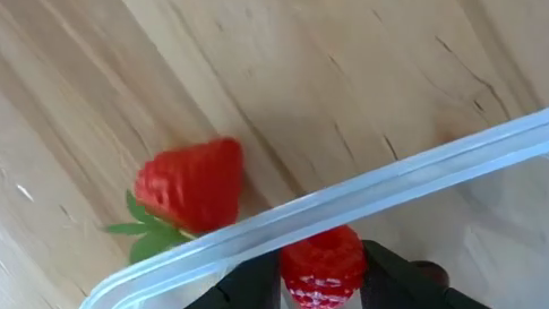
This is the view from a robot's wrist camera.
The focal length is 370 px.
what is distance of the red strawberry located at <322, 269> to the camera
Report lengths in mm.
The red strawberry located at <322, 269> appears at a camera distance of 94 millimetres.

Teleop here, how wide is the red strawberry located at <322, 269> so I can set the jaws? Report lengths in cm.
The red strawberry located at <322, 269> is roughly 2.2 centimetres across.

